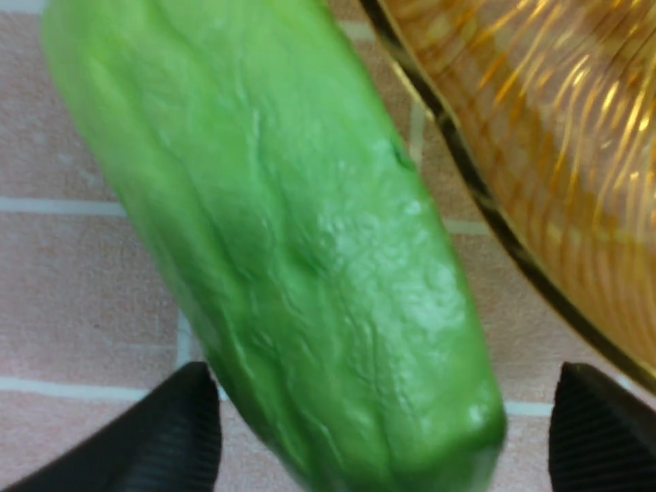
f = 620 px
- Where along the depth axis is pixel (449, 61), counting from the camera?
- 12.5 centimetres
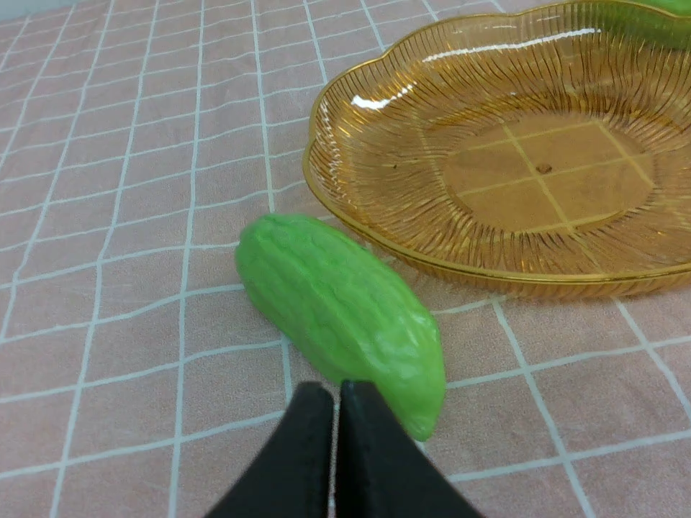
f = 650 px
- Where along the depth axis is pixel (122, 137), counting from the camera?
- 43.6 centimetres
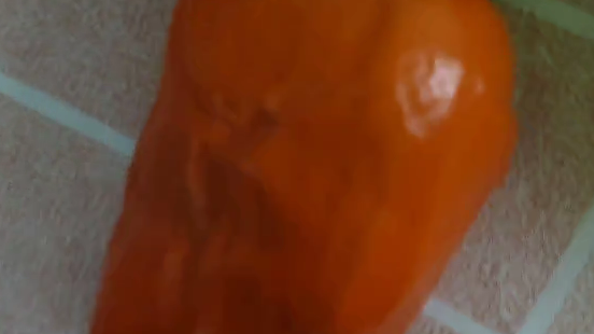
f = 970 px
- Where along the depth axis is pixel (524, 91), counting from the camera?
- 12.9 centimetres
